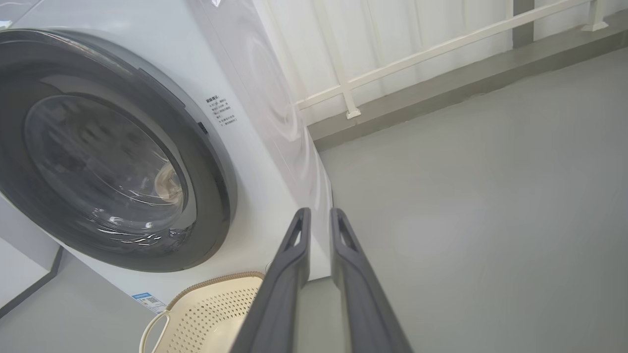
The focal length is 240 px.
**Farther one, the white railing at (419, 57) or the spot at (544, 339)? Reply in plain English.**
The white railing at (419, 57) is the farther one.

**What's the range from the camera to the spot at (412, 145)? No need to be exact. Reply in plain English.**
Roughly 1034 mm from the viewpoint.

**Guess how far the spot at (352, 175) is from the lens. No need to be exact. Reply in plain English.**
Estimated at 1014 mm.

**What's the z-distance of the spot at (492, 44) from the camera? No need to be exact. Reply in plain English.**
Around 1282 mm.

